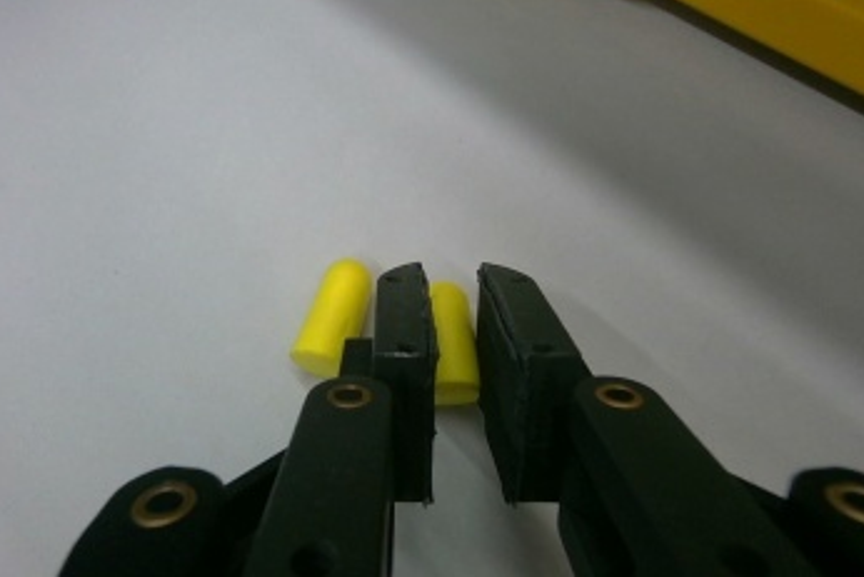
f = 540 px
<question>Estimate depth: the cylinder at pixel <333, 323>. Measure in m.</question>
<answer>0.090 metres</answer>
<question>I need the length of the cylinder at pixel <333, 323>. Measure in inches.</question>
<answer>0.8 inches</answer>
